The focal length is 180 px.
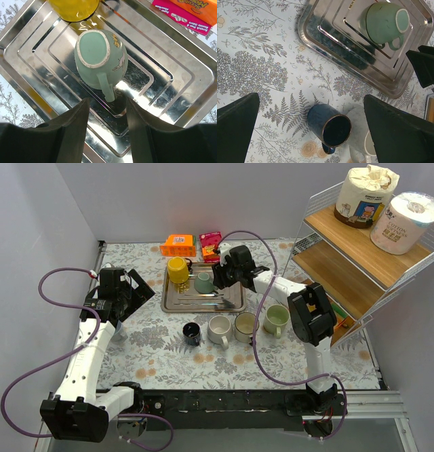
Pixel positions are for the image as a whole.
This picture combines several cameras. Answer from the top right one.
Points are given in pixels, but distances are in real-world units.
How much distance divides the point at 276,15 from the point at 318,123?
0.207 m

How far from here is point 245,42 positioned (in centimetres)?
29.3

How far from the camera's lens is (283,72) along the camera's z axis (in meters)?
0.338

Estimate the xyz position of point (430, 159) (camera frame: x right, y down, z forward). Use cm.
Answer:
(3.9, 2.9, 6.9)

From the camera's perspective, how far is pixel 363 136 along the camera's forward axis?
360mm

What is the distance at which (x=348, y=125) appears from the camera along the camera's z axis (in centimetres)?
34.3

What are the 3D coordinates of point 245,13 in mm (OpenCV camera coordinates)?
(-132, -113, 284)

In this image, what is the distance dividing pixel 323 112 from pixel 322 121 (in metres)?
0.024

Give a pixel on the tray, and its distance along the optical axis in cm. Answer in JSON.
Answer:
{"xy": [352, 56], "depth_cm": 40.7}

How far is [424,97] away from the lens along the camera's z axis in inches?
22.64

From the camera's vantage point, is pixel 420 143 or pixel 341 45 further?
pixel 341 45

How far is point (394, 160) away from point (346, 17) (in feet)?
1.087

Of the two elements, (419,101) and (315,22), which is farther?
(419,101)

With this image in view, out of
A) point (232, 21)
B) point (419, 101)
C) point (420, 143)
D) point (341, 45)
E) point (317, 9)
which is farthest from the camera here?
point (419, 101)

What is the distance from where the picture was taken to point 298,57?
13.61 inches

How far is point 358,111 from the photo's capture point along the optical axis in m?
0.401

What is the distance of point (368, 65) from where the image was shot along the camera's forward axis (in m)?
0.437

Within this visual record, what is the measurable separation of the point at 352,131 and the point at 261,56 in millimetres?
237
